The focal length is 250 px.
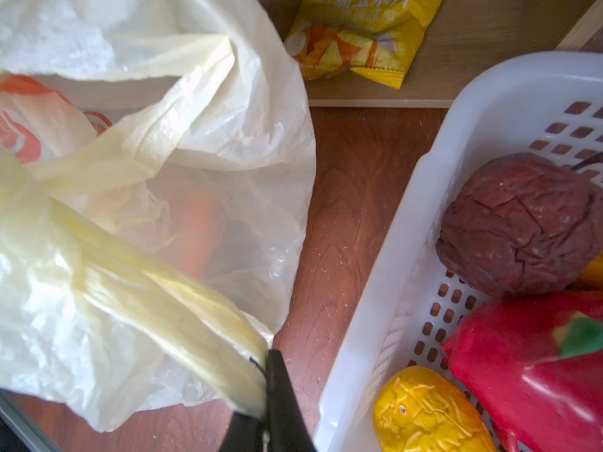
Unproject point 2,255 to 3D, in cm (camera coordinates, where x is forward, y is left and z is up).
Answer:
(5.2, 7.3, -0.7)

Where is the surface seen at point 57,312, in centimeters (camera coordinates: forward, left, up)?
(6.1, 6.6, -2.2)

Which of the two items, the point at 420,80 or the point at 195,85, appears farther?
the point at 420,80

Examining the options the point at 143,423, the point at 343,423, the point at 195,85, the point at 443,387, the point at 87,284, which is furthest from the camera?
the point at 143,423

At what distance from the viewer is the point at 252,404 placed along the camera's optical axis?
0.066 meters

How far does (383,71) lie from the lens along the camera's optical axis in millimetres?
217

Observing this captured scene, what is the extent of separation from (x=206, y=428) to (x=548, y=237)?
1.018ft

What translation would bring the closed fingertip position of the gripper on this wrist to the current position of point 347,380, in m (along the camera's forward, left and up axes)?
(0.046, -0.038, -0.027)

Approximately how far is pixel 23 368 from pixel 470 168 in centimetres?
22.4

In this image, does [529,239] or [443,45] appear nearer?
[529,239]

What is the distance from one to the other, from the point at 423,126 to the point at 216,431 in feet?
1.130

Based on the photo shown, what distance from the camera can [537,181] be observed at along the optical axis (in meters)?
0.141

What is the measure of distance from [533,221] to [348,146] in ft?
0.524

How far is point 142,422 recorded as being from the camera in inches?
10.83

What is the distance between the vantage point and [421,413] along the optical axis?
17.0 cm

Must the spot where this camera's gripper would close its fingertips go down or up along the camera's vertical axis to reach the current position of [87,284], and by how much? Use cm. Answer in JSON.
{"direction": "up", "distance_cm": 3.4}

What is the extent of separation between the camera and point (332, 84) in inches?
10.10

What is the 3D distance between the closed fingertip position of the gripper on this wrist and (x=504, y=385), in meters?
0.138

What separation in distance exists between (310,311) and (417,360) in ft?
0.301

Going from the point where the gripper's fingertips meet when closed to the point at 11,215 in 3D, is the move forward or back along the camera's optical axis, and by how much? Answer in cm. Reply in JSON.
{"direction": "back", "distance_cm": 4.1}

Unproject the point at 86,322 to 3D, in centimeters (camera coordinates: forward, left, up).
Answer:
(6.5, 6.1, -2.6)

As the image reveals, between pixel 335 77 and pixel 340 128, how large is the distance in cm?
4.5

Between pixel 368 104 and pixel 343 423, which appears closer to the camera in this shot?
pixel 343 423

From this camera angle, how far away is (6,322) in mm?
57

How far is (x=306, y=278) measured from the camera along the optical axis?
0.839 feet

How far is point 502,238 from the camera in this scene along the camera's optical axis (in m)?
0.145

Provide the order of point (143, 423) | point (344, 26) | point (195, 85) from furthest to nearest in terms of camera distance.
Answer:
point (143, 423)
point (344, 26)
point (195, 85)
